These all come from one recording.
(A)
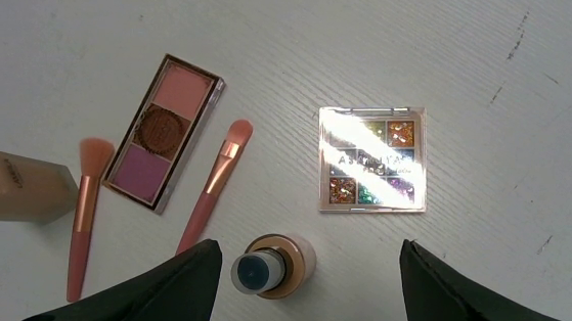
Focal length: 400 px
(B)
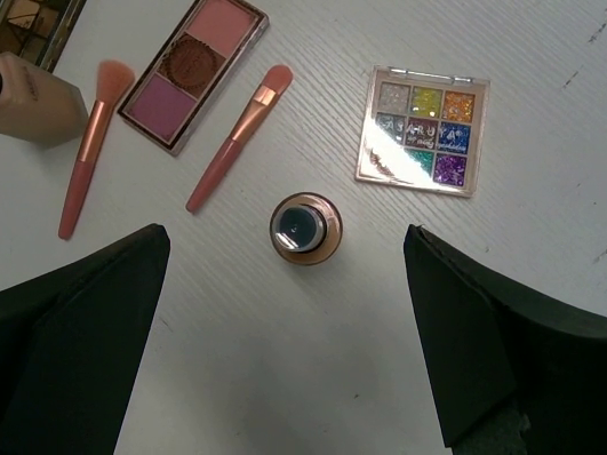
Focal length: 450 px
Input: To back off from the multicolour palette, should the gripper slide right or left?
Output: left
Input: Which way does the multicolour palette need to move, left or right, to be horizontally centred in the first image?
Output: left
